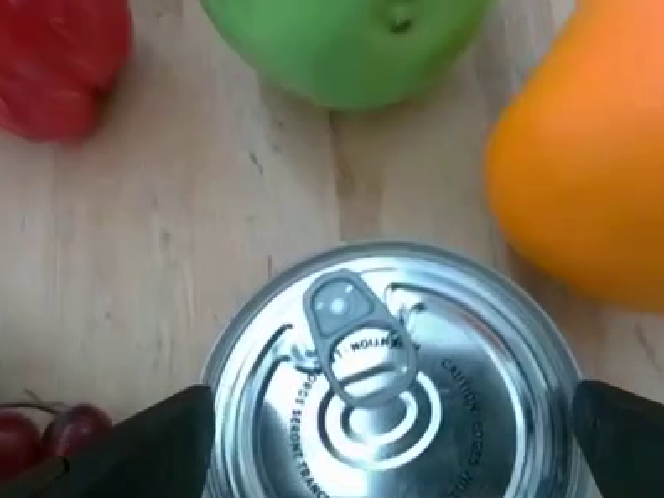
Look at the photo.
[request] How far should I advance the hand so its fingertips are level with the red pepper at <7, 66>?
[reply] 4.4 centimetres
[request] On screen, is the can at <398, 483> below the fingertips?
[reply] yes
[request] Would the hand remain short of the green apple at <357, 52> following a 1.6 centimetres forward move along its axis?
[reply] yes
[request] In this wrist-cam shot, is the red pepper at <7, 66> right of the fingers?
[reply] no
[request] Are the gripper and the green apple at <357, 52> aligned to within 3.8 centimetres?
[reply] no
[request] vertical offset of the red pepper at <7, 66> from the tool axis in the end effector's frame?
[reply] up 6.6 centimetres
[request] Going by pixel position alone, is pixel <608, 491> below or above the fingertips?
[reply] below
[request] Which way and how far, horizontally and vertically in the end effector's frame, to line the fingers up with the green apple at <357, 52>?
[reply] left 0.7 centimetres, up 6.7 centimetres
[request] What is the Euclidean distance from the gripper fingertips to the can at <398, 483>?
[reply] 1.7 centimetres
